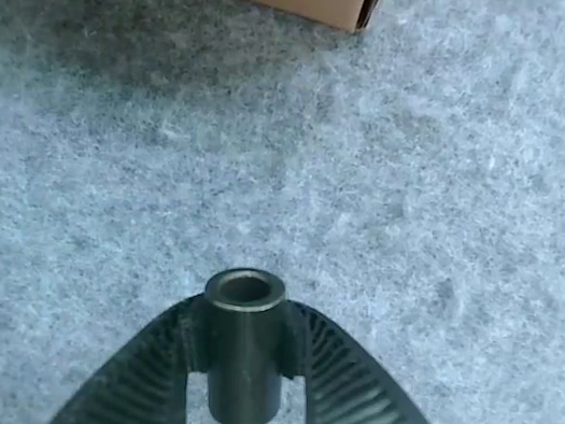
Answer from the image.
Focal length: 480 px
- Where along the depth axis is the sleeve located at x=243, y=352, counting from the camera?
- about 4.3 inches
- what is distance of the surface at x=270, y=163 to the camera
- about 6.2 inches
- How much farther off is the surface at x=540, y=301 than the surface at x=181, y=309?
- about 1.4 inches
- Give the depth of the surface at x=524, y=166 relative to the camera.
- about 6.1 inches
